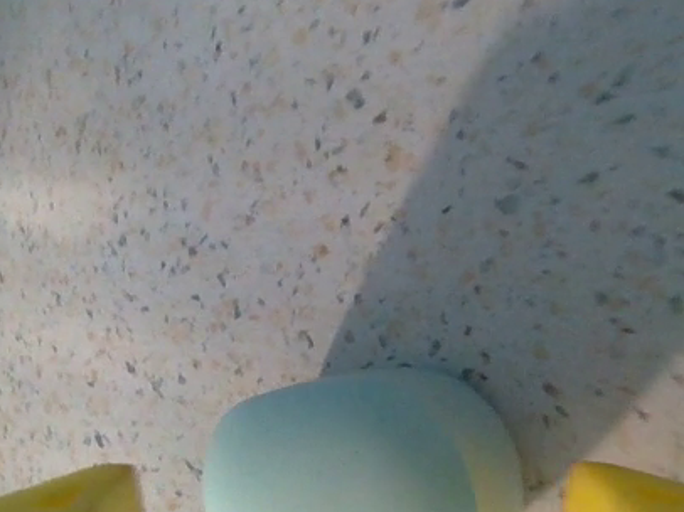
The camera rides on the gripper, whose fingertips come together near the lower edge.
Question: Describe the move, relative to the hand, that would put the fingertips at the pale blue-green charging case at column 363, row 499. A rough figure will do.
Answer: 2 mm right, 2 mm down and 2 mm forward in the hand's frame.

